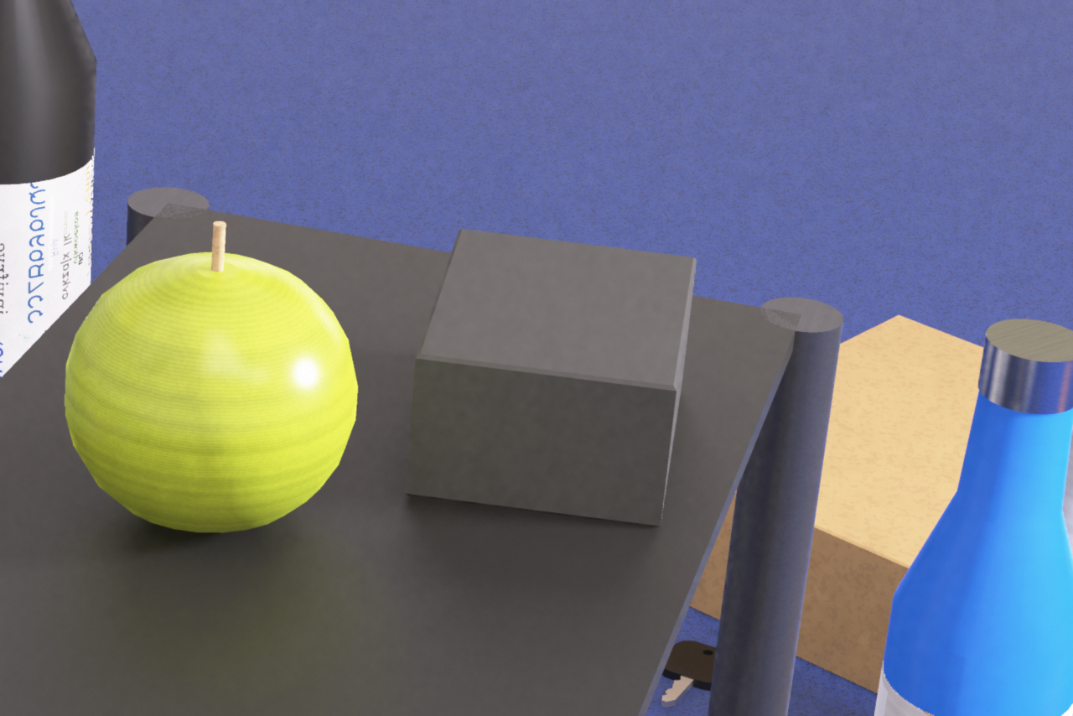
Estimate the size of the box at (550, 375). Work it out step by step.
Physical size ≈ 5.6 cm
Edge pixels: (416, 359), (680, 392)
Size in the image = √((680 − 416)² + (392 − 359)²) = 266 px
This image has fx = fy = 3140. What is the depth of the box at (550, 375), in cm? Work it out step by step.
Distance from the camera = focal length × physical size ÷ size in the image = 3140 × 5.6 ÷ 266 = 66.1 cm
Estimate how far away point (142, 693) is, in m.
0.592
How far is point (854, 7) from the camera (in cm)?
193.3
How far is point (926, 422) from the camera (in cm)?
127.2
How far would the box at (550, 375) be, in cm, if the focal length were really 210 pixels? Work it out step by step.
Distance from the camera = focal length × physical size ÷ size in the image = 210 × 5.6 ÷ 266 = 4.4 cm
